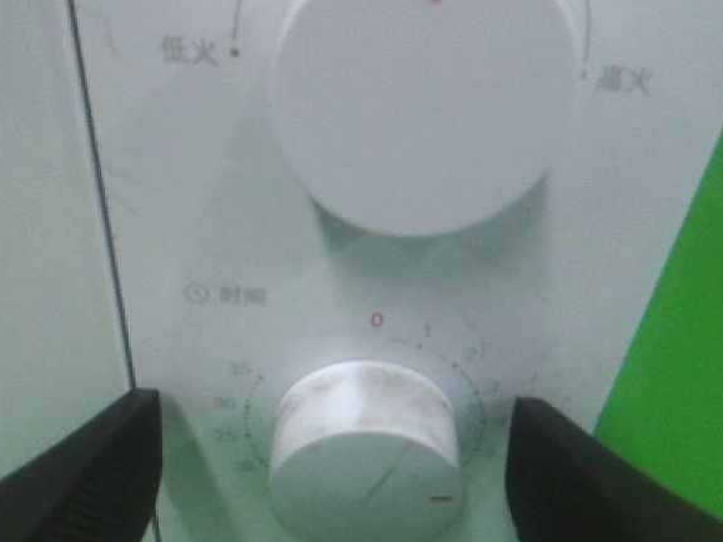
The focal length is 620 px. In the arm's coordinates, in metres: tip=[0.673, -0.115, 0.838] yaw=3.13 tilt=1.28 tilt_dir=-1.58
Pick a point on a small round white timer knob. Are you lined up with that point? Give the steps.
Small round white timer knob: at (361, 453)
Going straight down, the gripper lands at: (343, 436)
Offset right in the image ≈ 0.003 m
Offset up in the image ≈ -0.009 m
Image right, in the arm's axes = (cos(yaw), sin(yaw)) = (cos(3.13), sin(3.13)) = (-1.000, 0.012)
Image up, in the arm's axes = (-sin(yaw), cos(yaw)) = (-0.012, -1.000)
Move = offset right * image right + offset up * image up = 0.003 * (-1.000, 0.012) + (-0.009) * (-0.012, -1.000) = (-0.003, 0.009) m
New position = tip + move = (0.673, -0.115) + (-0.003, 0.009) = (0.670, -0.106) m
Distance to move = sqrt((-0.003)^2 + 0.009^2) = 0.009 m
Lined up (within 0.02 m)? 0.009 < 0.02, so yes
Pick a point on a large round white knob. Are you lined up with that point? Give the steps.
Large round white knob: at (423, 110)
Going straight down, the gripper lands at: (343, 436)
Offset right in the image ≈ 0.008 m
Offset up in the image ≈ -0.005 m (measured in the arm's xy plane; from this camera angle, the point appears above the landing spot)
Image right, in the arm's axes = (cos(yaw), sin(yaw)) = (cos(3.13), sin(3.13)) = (-1.000, 0.012)
Image up, in the arm's axes = (-sin(yaw), cos(yaw)) = (-0.012, -1.000)
Move = offset right * image right + offset up * image up = 0.008 * (-1.000, 0.012) + (-0.005) * (-0.012, -1.000) = (-0.008, 0.005) m
New position = tip + move = (0.673, -0.115) + (-0.008, 0.005) = (0.665, -0.110) m
Distance to move = sqrt((-0.008)^2 + 0.005^2) = 0.009 m
Lined up (within 0.02 m)? 0.009 < 0.02, so yes
